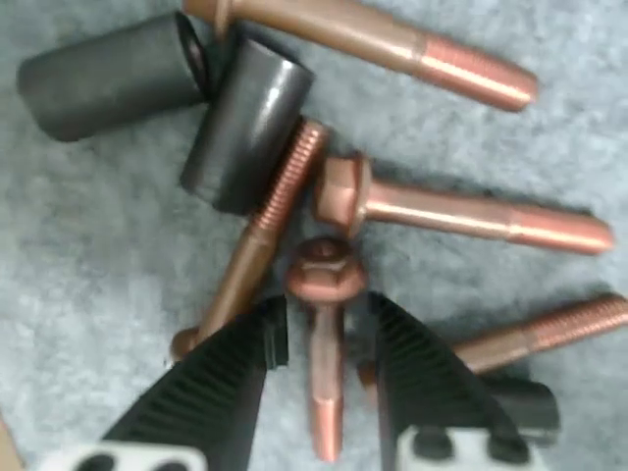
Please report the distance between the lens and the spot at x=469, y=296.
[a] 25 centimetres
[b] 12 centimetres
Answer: [b] 12 centimetres
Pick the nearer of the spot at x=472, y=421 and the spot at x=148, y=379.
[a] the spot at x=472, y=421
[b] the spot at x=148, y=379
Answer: [a] the spot at x=472, y=421
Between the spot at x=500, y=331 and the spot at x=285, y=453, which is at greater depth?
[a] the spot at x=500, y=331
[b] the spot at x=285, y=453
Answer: [b] the spot at x=285, y=453
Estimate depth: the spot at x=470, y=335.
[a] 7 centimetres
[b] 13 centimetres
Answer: [b] 13 centimetres
